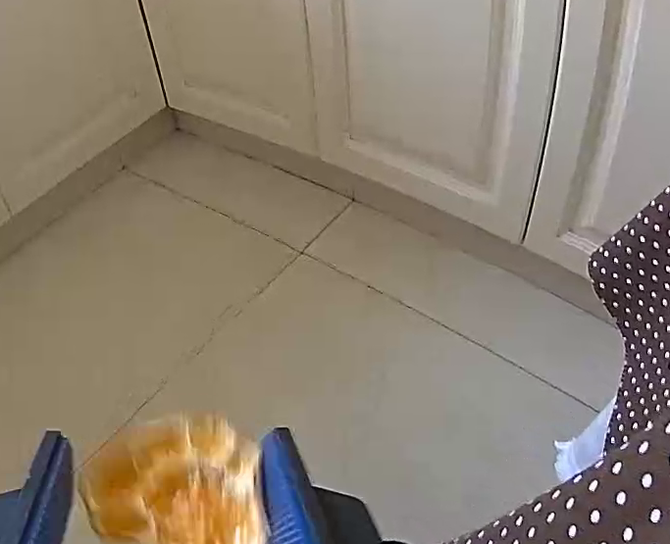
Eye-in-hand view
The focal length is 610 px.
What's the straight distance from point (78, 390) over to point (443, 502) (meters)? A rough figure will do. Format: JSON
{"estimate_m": 0.59}
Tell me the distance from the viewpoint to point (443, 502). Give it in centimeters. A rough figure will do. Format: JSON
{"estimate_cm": 78}
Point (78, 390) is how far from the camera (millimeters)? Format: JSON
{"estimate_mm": 895}
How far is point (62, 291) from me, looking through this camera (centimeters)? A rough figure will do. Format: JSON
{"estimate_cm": 104}
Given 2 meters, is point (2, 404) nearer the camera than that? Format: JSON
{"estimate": true}
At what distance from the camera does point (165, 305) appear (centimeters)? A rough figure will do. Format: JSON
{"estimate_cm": 102}
